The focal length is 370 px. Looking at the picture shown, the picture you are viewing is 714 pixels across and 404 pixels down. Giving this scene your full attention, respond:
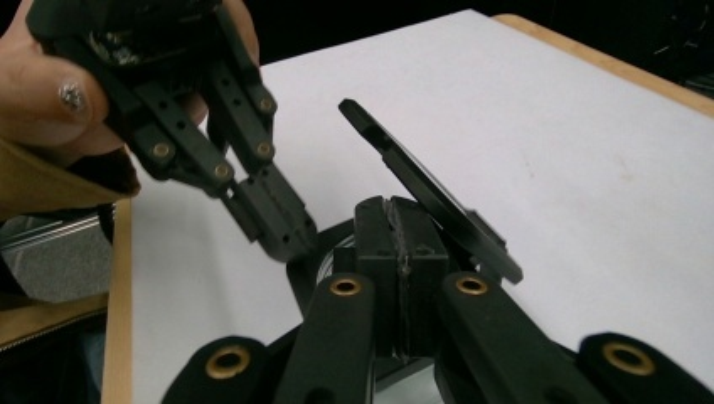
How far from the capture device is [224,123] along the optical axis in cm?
16.3

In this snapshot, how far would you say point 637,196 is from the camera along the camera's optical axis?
0.273 meters

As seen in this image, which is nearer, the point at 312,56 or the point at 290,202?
the point at 290,202

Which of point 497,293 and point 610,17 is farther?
point 610,17

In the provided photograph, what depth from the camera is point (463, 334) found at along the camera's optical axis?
61 millimetres

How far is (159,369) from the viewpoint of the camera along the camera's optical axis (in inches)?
8.61

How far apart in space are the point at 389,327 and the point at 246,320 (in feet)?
0.592

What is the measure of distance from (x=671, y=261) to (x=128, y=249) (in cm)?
38.6

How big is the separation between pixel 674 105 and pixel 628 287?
9.03 inches

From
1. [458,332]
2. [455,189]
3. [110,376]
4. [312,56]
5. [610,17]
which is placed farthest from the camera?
[610,17]

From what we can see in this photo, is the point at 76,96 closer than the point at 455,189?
Yes

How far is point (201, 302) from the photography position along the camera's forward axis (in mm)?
248

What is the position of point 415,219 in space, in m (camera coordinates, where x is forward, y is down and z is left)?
(0.093, 0.004, -0.015)

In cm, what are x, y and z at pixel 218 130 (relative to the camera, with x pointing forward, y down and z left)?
(18.2, -3.6, 6.8)

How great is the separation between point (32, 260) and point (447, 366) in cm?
142.6

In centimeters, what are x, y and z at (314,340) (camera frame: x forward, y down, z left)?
(5.8, 2.2, 0.7)

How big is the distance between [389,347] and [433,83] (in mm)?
378

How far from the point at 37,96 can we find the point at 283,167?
212mm

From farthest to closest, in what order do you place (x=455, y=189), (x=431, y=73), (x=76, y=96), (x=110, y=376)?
(x=431, y=73), (x=455, y=189), (x=110, y=376), (x=76, y=96)

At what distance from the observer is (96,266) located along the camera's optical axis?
1.061 m

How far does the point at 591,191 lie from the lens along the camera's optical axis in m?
0.281

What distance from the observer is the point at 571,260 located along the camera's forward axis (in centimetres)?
24.2

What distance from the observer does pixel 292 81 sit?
439 mm
